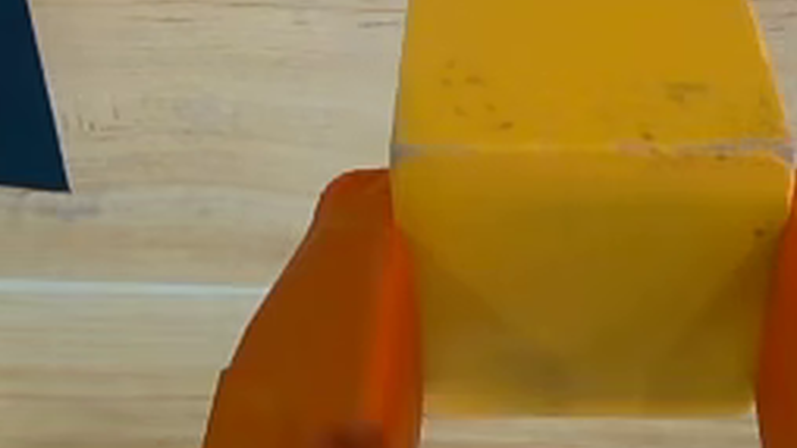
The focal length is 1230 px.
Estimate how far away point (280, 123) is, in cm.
28.0
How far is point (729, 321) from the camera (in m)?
0.137
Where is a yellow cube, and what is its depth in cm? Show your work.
Location: (591, 142)
Opposite edges: (393, 181), (792, 181)
Span in the image = 792 - 393 = 399 px
Real span ≈ 4.1 cm
Depth = focal length * real span / span in the image = 1230 * 4.1 / 399 = 12.6 cm
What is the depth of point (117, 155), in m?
0.286
